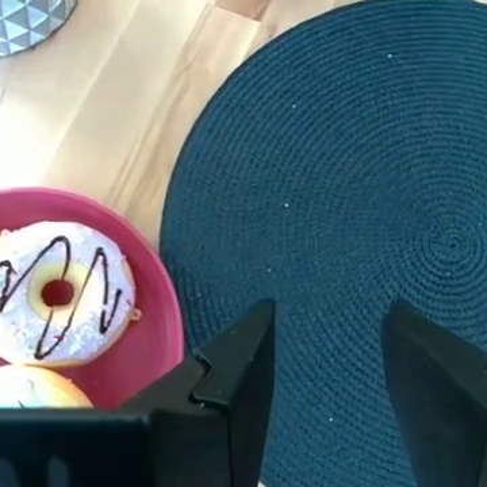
To center on the red plate @ <152, 271>, the arm must translate left.
The approach depth from the fingertips to the red plate @ <152, 271> is about 150 millimeters.
